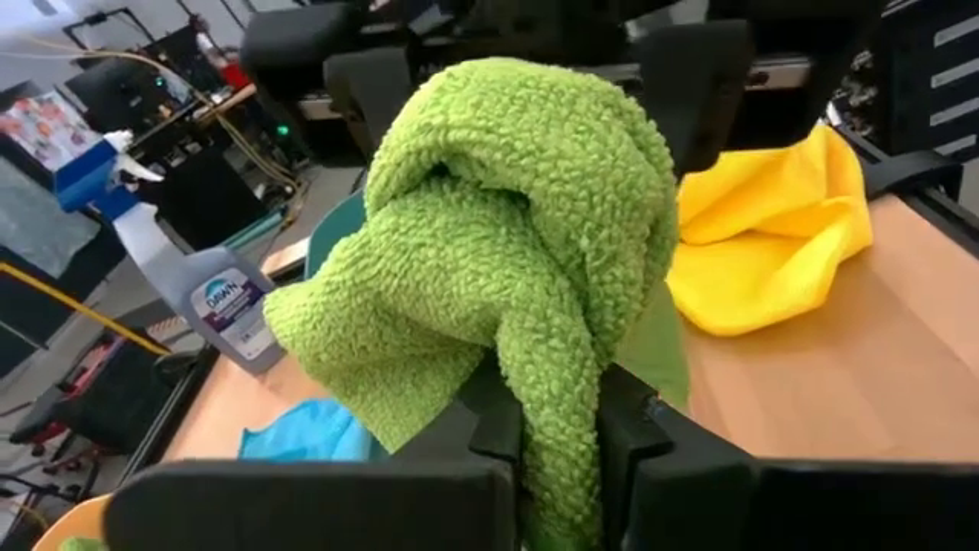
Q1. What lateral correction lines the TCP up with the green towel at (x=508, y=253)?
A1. left: 8 millimeters

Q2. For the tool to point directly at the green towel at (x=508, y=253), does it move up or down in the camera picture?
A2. up

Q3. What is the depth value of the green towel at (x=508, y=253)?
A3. 83 millimeters

